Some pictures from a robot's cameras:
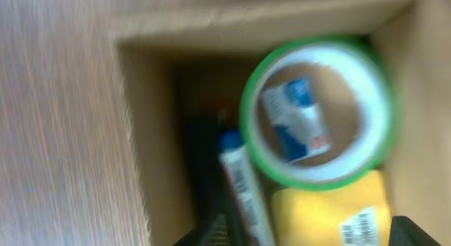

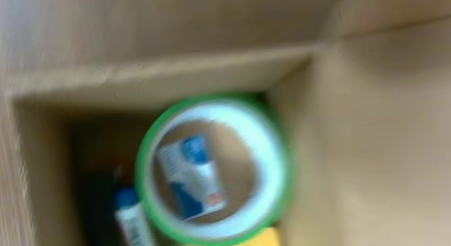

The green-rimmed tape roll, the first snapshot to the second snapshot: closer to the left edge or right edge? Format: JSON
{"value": "left edge"}
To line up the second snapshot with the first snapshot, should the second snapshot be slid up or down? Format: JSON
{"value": "up"}
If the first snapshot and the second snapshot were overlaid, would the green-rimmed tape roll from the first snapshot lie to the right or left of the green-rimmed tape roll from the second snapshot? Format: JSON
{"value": "right"}
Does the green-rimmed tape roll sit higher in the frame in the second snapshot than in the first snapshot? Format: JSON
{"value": "no"}
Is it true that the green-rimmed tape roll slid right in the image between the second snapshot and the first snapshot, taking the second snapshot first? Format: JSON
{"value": "yes"}
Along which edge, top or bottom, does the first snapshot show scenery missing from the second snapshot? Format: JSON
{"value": "bottom"}
